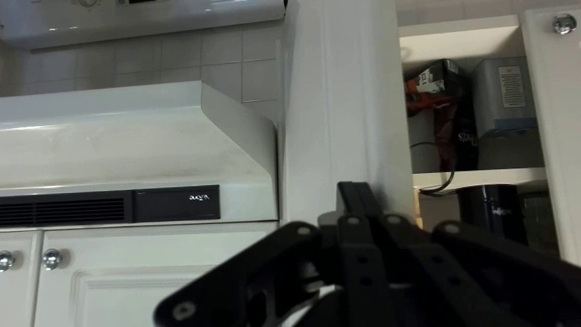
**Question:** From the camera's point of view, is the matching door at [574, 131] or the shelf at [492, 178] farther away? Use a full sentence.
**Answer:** Of the shelf at [492, 178] and the matching door at [574, 131], the one with the larger depth is the shelf.

